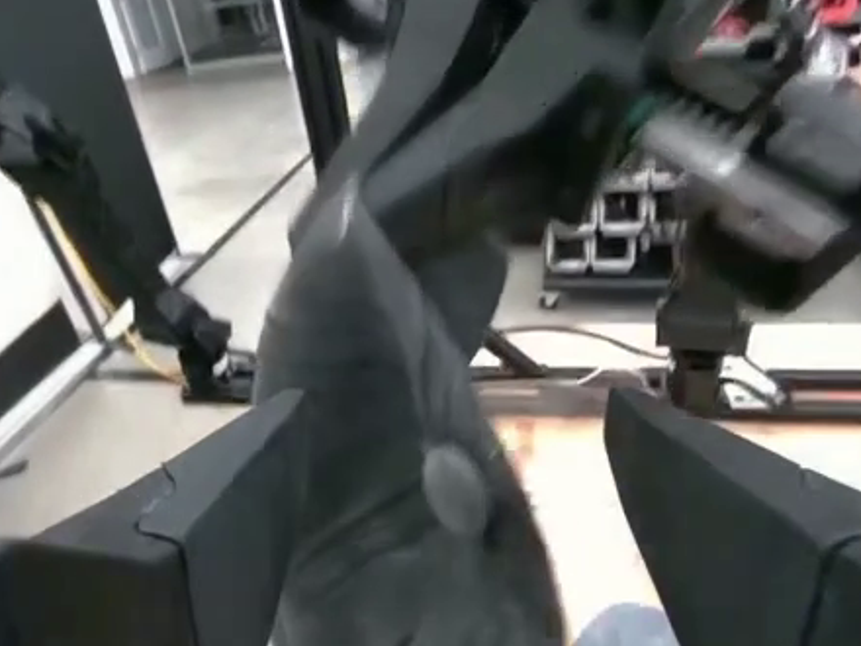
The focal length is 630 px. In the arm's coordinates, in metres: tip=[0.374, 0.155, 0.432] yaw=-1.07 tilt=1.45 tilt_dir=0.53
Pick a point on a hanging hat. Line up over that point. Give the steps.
Hanging hat: at (390, 341)
Where the gripper would land: (487, 613)
Error right in the image ≈ -0.011 m
Error up in the image ≈ 0.022 m
Image right, in the arm's axes = (cos(yaw), sin(yaw)) = (cos(-1.07), sin(-1.07)) = (0.480, -0.877)
Image up, in the arm's axes = (-sin(yaw), cos(yaw)) = (0.877, 0.480)
Move = error right × image right + error up × image up = -0.011 × (0.480, -0.877) + 0.022 × (0.877, 0.480) = (0.014, 0.020) m
Goal = tip + move = (0.374, 0.155) + (0.014, 0.020) = (0.388, 0.175) m
Distance to move = √(0.014² + 0.020²) = 0.024 m
Lined up already (within 0.02 m)? 0.024 ≥ 0.02, so no
